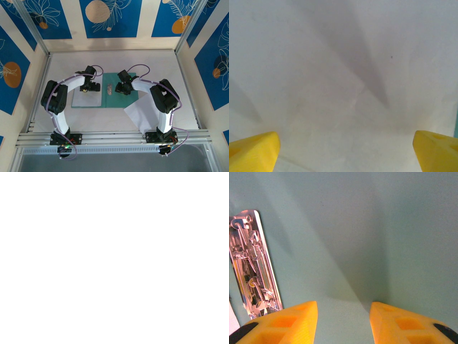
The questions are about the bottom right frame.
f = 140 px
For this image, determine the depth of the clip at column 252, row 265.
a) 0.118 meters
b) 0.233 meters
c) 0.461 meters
a)
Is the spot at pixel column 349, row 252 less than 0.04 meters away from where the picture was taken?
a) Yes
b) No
b)
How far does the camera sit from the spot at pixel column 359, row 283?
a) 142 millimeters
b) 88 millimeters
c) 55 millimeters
b)
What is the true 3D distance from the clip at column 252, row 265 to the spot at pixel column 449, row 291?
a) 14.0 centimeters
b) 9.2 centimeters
a)
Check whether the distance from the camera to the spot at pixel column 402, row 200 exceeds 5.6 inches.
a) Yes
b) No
b)
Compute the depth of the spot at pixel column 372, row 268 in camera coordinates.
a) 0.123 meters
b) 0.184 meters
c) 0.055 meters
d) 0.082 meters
d)
